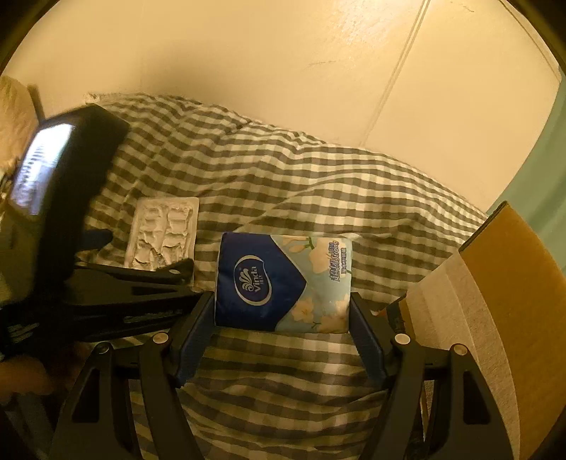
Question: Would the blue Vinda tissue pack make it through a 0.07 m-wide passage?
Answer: Yes

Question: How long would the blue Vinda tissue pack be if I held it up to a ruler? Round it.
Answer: About 0.07 m

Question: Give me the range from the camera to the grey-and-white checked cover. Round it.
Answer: About 0.12 m

